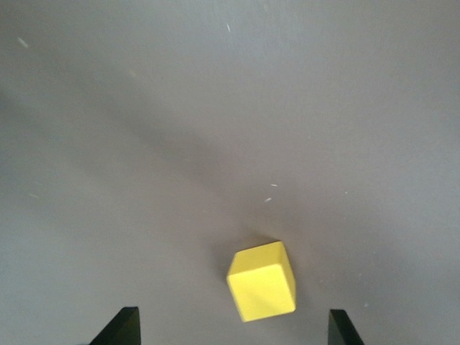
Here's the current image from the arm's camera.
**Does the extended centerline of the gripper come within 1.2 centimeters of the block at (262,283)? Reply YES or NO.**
NO.

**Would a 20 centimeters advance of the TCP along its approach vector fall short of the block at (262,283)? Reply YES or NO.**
NO.

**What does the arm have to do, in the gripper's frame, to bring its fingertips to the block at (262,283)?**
Right: 1.5 centimeters, down: 2.3 centimeters, forward: 10.6 centimeters.

